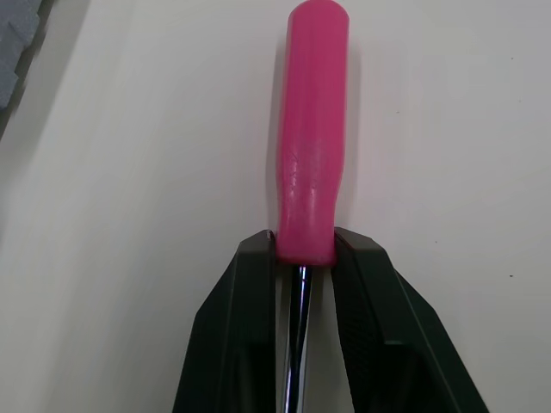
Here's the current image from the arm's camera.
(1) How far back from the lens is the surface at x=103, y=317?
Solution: 96 mm
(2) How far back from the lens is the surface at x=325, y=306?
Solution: 96 mm
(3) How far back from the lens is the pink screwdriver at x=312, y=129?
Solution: 91 mm
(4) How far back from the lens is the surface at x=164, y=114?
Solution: 115 mm
